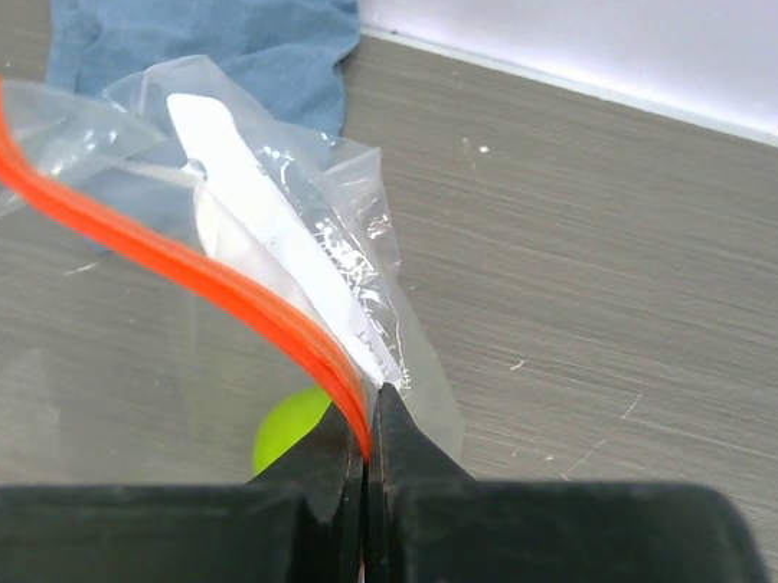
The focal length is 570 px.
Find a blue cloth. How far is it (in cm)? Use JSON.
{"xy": [278, 32], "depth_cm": 51.3}
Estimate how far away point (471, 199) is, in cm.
49.5
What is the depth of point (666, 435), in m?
0.42
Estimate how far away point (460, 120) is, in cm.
53.0
